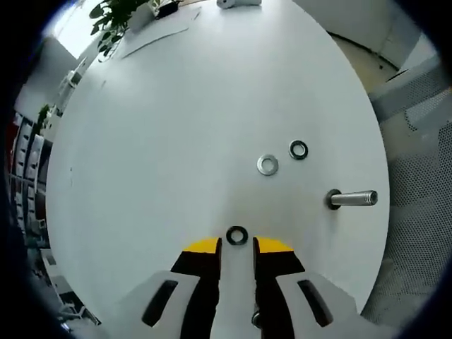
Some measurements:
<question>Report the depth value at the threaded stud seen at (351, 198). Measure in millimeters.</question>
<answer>81 millimeters.</answer>
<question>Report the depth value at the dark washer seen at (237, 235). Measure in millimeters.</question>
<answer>125 millimeters.</answer>
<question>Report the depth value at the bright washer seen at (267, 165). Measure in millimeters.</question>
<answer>134 millimeters.</answer>
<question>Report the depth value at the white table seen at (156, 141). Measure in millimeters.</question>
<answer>156 millimeters.</answer>
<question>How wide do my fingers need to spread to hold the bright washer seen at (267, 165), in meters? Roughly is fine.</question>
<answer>0.02 meters.</answer>
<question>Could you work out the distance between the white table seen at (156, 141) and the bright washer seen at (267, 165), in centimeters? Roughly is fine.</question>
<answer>13 centimeters.</answer>
